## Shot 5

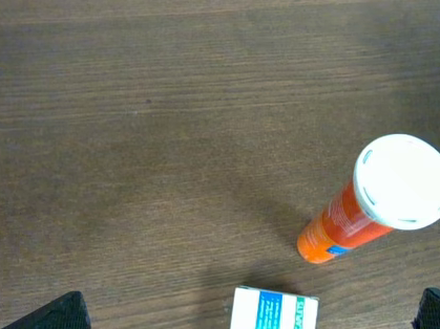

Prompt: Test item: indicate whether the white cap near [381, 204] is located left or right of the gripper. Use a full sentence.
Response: In this image, the white cap near [381, 204] sits on the gripper's right.

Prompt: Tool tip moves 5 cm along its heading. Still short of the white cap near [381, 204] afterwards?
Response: Nope

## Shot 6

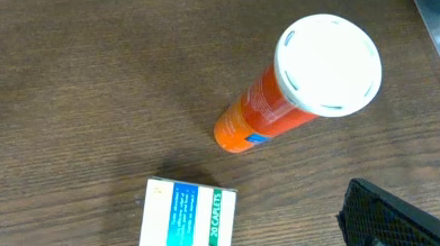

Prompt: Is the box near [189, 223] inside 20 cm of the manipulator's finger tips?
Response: Yep

